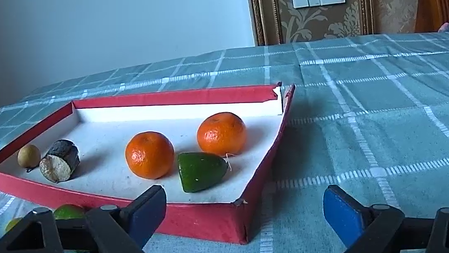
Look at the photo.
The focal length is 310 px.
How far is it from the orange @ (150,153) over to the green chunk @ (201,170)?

5.1 cm

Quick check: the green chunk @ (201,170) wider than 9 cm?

nope

